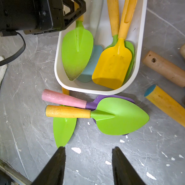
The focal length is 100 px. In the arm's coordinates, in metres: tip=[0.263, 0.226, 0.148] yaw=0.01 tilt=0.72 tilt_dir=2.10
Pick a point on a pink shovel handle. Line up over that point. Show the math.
Pink shovel handle: pixel (64, 99)
Going straight down, the gripper lands at: (111, 128)
Error right in the image ~ -0.097 m
Error up in the image ~ 0.057 m
Image right, in the arm's axes = (cos(yaw), sin(yaw)) = (cos(0.01), sin(0.01)) = (1.000, 0.010)
Image up, in the arm's axes = (-sin(yaw), cos(yaw)) = (-0.010, 1.000)
Move = error right * image right + error up * image up = -0.097 * (1.000, 0.010) + 0.057 * (-0.010, 1.000) = (-0.098, 0.056) m
Goal = tip + move = (0.263, 0.226) + (-0.098, 0.056) = (0.165, 0.282) m
Distance to move = sqrt((-0.098)**2 + 0.056**2) = 0.113 m
Lined up to begin with (within 0.02 m)? 0.113 >= 0.02, so no
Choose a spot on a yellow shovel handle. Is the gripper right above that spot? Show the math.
Yellow shovel handle: pixel (68, 111)
Going straight down, the gripper lands at: (111, 128)
Error right in the image ~ -0.089 m
Error up in the image ~ 0.032 m
Image right, in the arm's axes = (cos(yaw), sin(yaw)) = (cos(0.01), sin(0.01)) = (1.000, 0.010)
Image up, in the arm's axes = (-sin(yaw), cos(yaw)) = (-0.010, 1.000)
Move = error right * image right + error up * image up = -0.089 * (1.000, 0.010) + 0.032 * (-0.010, 1.000) = (-0.089, 0.031) m
Goal = tip + move = (0.263, 0.226) + (-0.089, 0.031) = (0.174, 0.257) m
Distance to move = sqrt((-0.089)**2 + 0.031**2) = 0.094 m
Lined up (within 0.02 m)? 0.094 >= 0.02, so no
